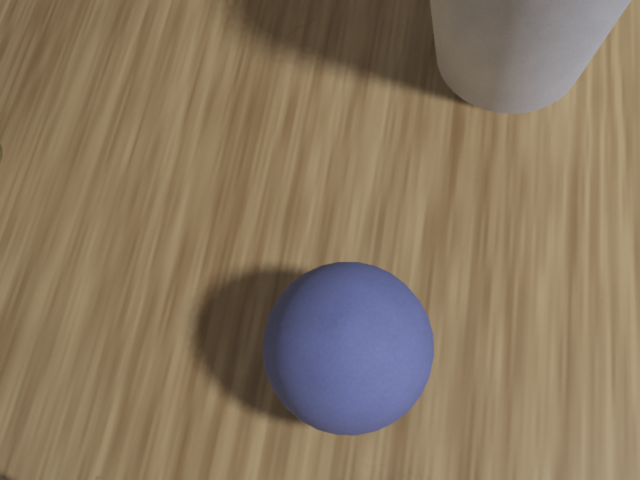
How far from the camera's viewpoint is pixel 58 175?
0.987 ft

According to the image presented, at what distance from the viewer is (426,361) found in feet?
0.705

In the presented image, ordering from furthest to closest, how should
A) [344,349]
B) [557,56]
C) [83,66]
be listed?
[83,66], [557,56], [344,349]

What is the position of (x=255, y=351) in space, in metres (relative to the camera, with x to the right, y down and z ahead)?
(-0.024, 0.042, 0.261)

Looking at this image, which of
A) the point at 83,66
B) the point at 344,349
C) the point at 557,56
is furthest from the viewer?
the point at 83,66

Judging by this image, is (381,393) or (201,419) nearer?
(381,393)

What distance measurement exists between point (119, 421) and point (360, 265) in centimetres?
11.0

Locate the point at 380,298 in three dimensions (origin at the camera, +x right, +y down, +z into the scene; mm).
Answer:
(18, 18, 210)

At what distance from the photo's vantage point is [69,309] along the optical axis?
27.5 centimetres

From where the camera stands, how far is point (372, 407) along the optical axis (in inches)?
8.12

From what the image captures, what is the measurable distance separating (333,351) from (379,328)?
0.015m

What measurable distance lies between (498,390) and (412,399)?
1.89 inches

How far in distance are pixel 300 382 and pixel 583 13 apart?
14.9 centimetres

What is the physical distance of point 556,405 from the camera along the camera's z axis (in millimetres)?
244

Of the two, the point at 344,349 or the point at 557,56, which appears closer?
the point at 344,349

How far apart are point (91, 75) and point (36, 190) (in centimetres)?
6.2

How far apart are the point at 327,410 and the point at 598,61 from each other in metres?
0.197

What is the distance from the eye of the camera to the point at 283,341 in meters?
0.211

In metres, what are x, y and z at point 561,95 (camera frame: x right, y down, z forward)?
(0.101, -0.061, 0.290)

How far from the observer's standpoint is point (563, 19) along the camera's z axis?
22.6 centimetres

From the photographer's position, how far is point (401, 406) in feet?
0.697

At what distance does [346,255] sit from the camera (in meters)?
0.274

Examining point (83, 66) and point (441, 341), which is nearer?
point (441, 341)
